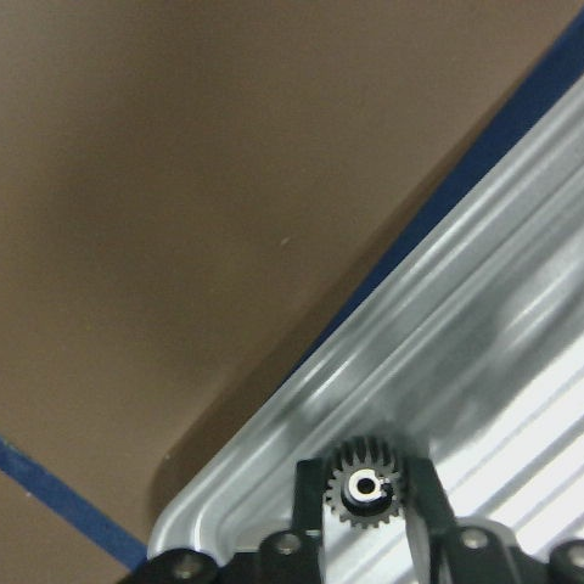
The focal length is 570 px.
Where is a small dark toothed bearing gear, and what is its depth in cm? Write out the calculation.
Location: (364, 493)
Endpoints: (364, 437), (364, 527)
Apparent size = 527 - 437 = 90 px
Real size: about 2.3 cm
Distance = focal length * real size / apparent size = 570 * 2.3 / 90 = 14.6 cm
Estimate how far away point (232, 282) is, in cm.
15.5
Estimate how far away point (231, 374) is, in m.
0.160
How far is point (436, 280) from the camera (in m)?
0.145
